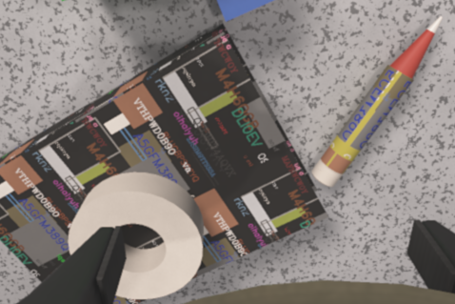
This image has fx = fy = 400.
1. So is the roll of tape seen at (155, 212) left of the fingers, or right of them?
Left.
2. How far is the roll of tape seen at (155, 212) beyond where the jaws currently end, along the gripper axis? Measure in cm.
Around 8.1 centimeters.
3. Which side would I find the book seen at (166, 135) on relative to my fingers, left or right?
Left.
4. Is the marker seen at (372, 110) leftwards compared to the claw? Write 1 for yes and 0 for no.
0
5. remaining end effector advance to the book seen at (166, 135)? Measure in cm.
Around 10.1 centimeters.
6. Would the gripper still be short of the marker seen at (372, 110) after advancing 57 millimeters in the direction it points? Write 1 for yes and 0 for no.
1
